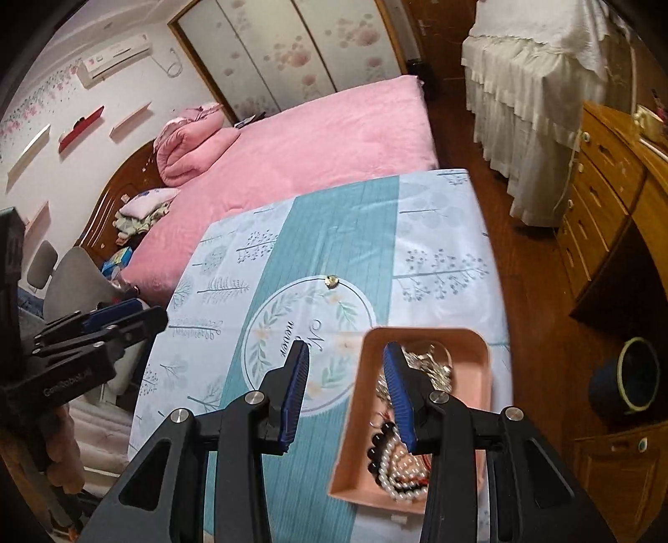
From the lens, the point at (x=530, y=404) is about 65 cm away.
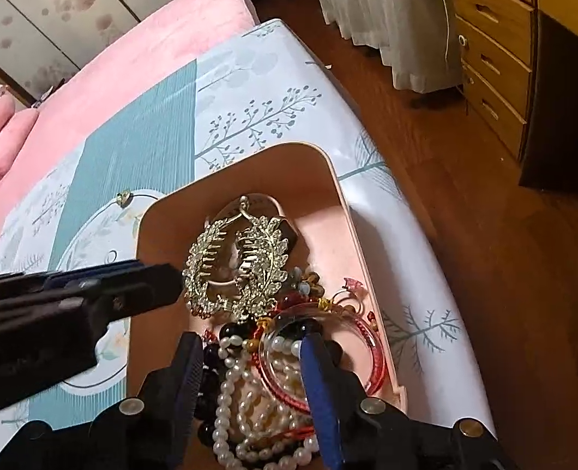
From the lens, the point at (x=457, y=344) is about 14 cm away.
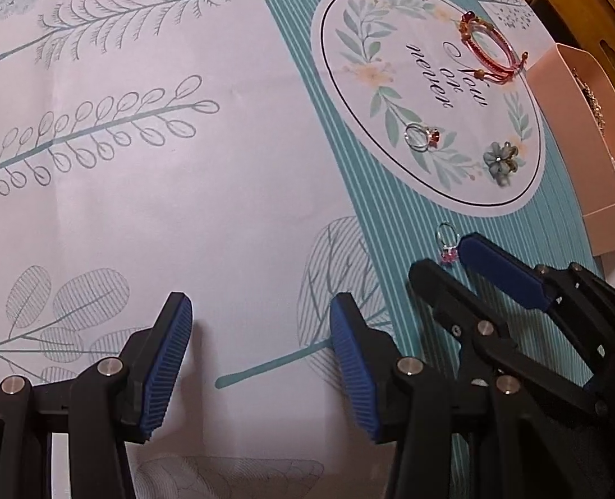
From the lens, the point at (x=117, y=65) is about 15 cm away.
